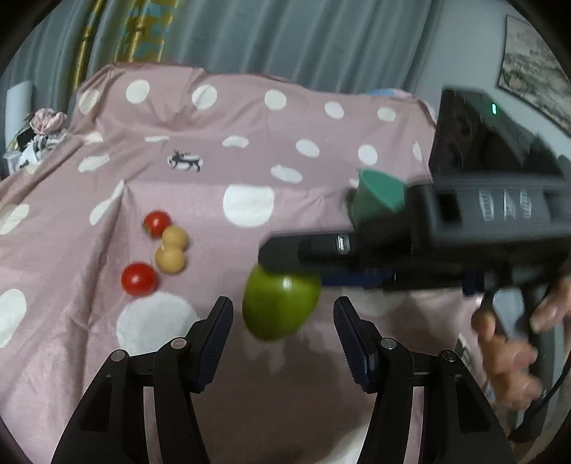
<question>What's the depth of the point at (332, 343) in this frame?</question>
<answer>roughly 16.8cm</answer>
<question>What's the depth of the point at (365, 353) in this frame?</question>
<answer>roughly 6.9cm</answer>
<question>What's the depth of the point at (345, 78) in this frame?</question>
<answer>roughly 91.2cm</answer>
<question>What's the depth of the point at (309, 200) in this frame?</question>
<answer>roughly 30.9cm</answer>
